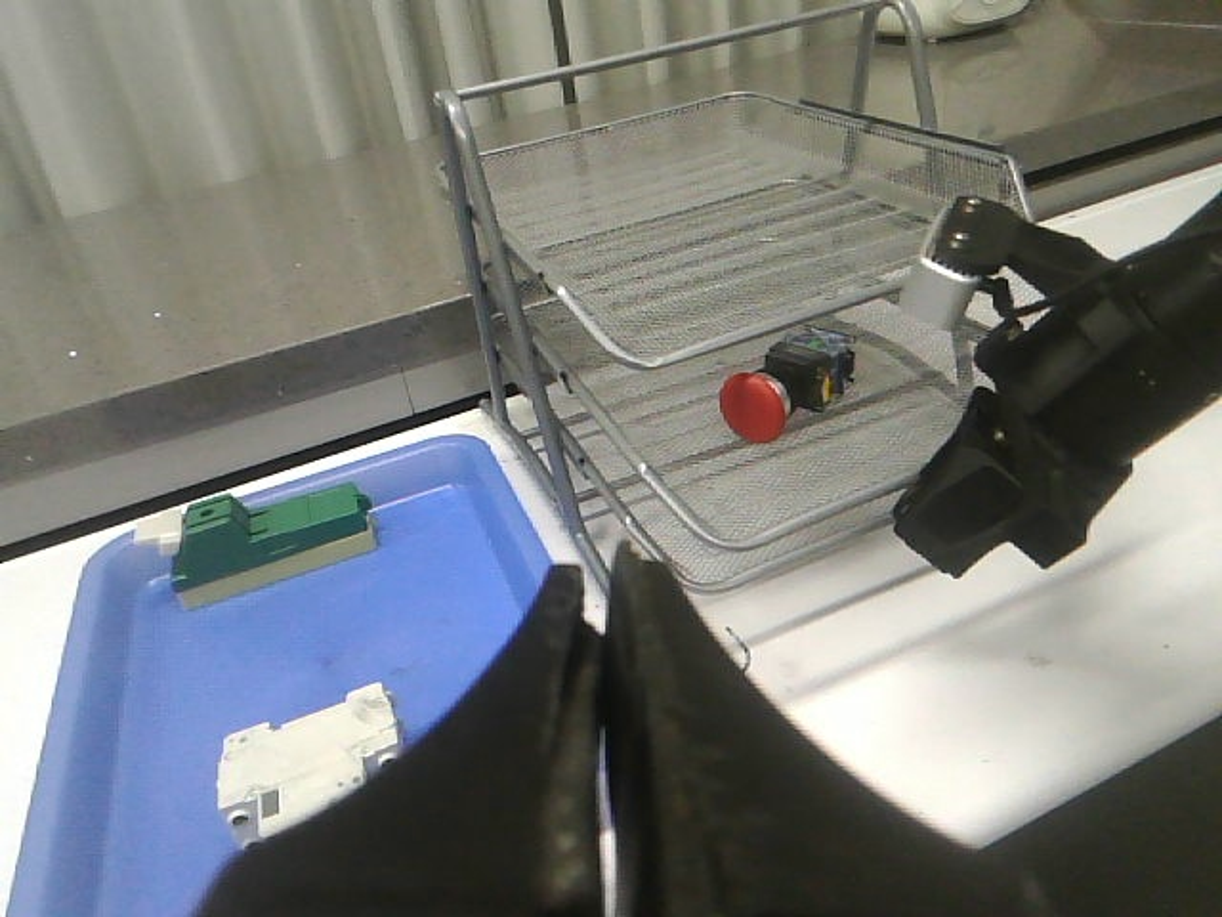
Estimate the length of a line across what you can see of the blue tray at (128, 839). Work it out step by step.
Actual size ≈ 31.0 cm
Edges: (27, 821), (495, 462)
Apparent size = √((495 − 27)² + (821 − 462)²) = 590 px
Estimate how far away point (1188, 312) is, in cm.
31.1
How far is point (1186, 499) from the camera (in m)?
0.53
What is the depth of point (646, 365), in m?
0.43
